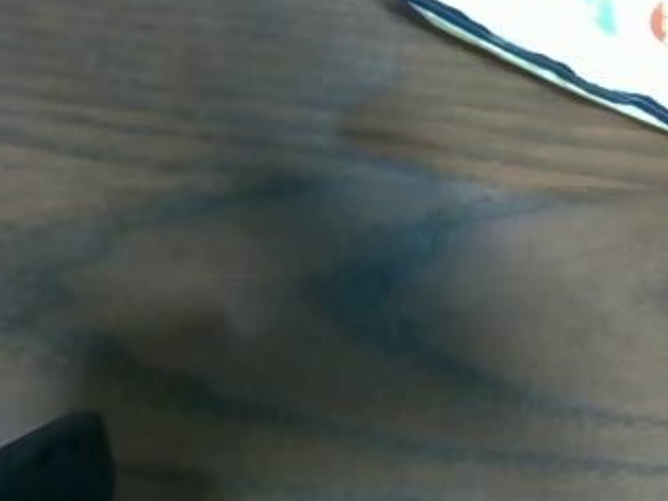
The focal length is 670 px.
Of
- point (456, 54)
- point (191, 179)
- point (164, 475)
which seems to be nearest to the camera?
point (164, 475)

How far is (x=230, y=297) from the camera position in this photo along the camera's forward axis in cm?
18.6

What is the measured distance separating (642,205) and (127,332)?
15.7 cm

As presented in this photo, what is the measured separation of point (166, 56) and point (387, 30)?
0.068m

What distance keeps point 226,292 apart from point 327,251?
0.097 feet

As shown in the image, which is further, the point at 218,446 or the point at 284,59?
the point at 284,59

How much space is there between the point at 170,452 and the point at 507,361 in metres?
0.092

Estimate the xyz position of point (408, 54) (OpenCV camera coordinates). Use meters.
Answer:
(0.024, -0.063, 0.211)

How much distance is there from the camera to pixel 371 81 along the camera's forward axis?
20.7 cm

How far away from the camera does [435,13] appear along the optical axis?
7.28 inches

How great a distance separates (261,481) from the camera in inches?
6.86

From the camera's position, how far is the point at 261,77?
20.4cm

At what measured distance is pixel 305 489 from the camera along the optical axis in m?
0.175

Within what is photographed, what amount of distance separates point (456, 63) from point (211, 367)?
0.119m

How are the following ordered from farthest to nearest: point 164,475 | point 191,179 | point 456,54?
point 456,54 > point 191,179 > point 164,475

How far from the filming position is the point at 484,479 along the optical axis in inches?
7.04

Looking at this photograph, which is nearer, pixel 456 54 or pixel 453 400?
pixel 453 400

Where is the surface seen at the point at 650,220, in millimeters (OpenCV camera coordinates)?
(102, -9, 204)

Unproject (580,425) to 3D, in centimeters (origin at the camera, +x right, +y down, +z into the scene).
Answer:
(7.0, 5.0, 18.5)

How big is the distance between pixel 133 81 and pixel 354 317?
93mm

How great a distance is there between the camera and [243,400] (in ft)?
0.587

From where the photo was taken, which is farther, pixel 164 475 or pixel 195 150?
pixel 195 150

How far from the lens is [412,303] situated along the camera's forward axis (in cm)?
19.0
